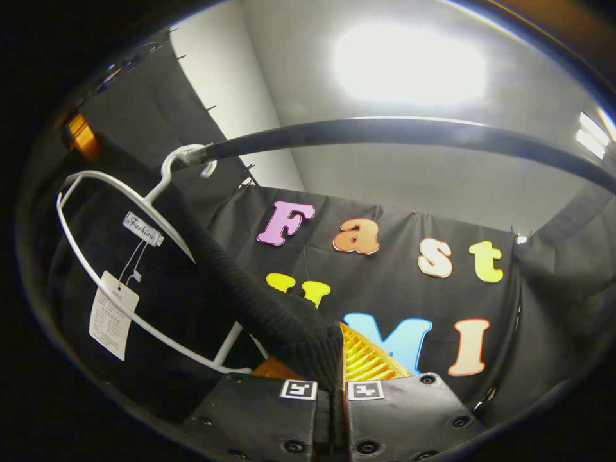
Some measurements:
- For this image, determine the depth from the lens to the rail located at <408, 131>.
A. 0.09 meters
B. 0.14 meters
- A
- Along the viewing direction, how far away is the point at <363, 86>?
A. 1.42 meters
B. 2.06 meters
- A
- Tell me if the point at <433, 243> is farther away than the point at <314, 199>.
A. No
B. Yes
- A
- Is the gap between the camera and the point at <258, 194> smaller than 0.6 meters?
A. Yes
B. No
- B
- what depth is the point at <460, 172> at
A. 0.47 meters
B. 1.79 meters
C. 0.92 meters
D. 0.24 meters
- B
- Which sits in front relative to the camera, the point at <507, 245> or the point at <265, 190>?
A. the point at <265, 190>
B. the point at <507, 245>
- B
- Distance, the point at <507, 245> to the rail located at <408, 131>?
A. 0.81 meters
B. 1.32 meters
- B
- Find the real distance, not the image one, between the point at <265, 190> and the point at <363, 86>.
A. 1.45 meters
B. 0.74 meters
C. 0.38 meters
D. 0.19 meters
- A
